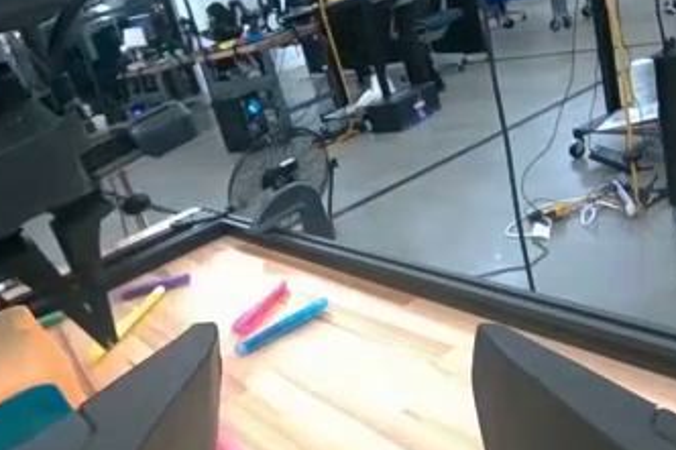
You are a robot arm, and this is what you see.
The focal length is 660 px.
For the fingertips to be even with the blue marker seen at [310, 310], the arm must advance 39.7 centimeters.
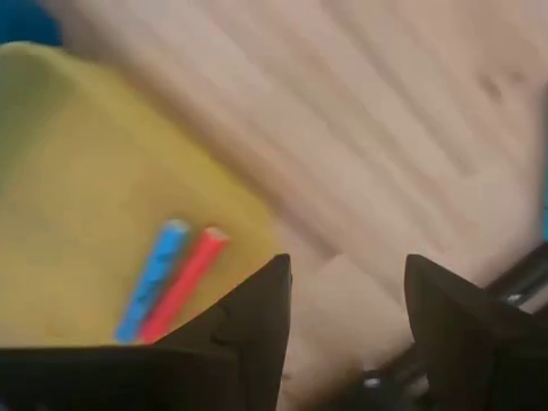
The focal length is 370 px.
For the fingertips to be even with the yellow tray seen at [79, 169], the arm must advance 16.7 centimeters.
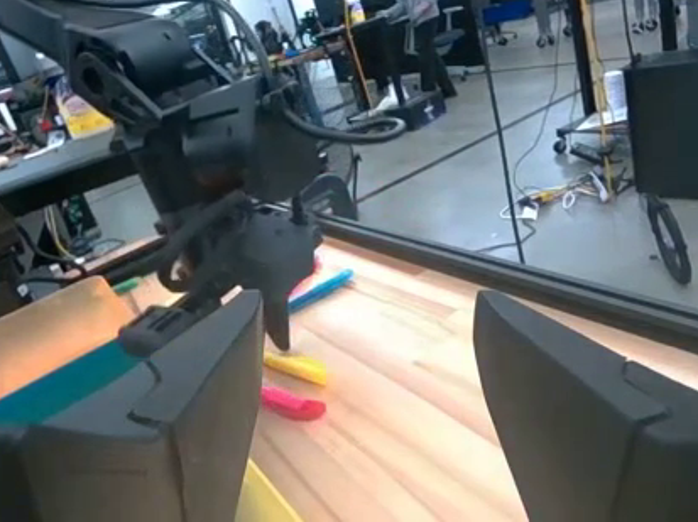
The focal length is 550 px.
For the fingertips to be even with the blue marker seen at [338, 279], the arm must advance 39.8 centimeters.
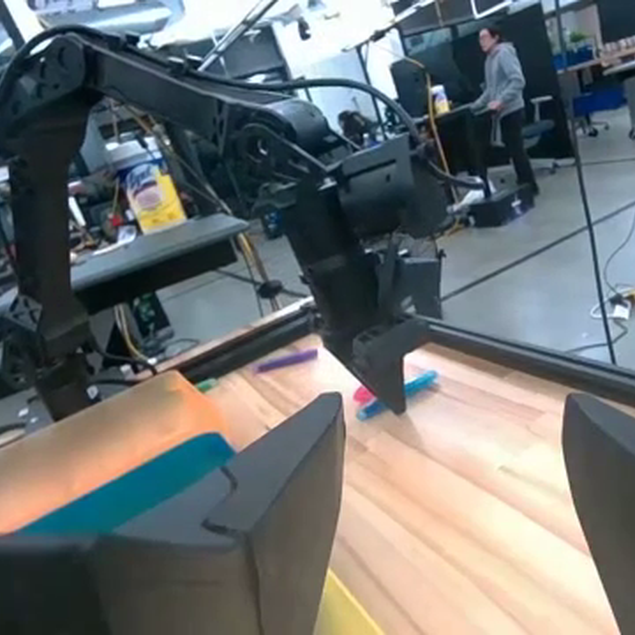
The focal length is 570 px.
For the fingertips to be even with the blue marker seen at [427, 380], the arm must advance 40.1 centimeters.
